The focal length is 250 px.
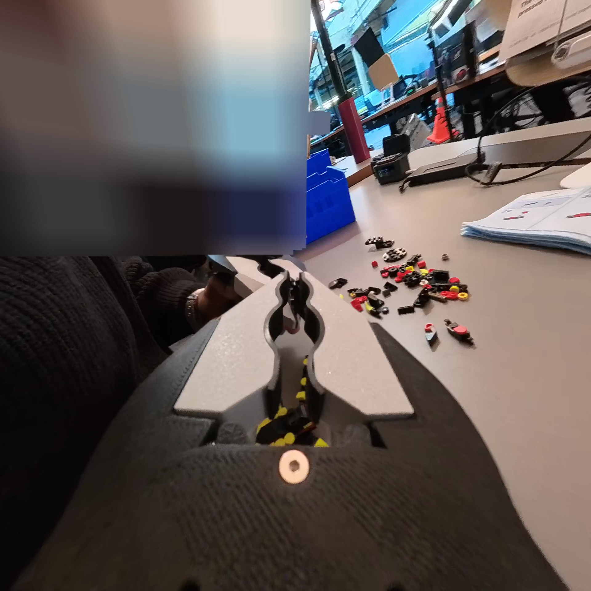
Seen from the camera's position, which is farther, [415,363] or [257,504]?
[415,363]

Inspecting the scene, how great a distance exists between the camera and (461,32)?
1.459 metres

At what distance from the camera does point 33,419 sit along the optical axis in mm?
132

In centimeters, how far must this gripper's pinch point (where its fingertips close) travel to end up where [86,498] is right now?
12.4

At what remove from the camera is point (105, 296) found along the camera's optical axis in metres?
0.222

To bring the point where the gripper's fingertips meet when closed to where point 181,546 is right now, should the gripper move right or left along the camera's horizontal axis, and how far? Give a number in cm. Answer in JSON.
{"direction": "left", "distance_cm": 1.9}

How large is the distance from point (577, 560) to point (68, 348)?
28.4 centimetres

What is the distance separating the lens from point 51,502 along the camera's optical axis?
0.136m

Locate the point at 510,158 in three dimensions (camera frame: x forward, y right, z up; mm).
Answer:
(436, 377, 240)

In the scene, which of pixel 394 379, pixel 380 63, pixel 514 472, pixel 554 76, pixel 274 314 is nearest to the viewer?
pixel 394 379

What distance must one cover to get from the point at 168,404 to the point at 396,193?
0.616 meters

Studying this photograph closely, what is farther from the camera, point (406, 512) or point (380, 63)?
point (380, 63)

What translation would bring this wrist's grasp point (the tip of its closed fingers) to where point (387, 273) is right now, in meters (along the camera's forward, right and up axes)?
(0.169, 0.119, 0.014)

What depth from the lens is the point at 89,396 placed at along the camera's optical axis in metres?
0.175

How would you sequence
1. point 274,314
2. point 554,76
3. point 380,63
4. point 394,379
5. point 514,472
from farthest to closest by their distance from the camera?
1. point 380,63
2. point 554,76
3. point 514,472
4. point 274,314
5. point 394,379

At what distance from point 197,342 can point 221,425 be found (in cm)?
3.2

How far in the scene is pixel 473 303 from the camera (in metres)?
0.228

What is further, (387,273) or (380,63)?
(380,63)

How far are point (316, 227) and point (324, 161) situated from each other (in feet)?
1.301

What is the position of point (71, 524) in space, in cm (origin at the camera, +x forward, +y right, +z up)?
(4.5, -4.1, -4.2)

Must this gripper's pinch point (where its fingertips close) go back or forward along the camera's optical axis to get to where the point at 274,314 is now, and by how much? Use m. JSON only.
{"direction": "back", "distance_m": 0.053}

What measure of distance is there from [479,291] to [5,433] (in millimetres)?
343

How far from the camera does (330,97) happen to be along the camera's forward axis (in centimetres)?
492.4

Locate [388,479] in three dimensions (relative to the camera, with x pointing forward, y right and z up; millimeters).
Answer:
(48, 18, -36)

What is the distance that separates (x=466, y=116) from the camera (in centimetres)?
197.1

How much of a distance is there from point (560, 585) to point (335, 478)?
37mm

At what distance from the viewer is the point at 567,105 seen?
1.625 meters
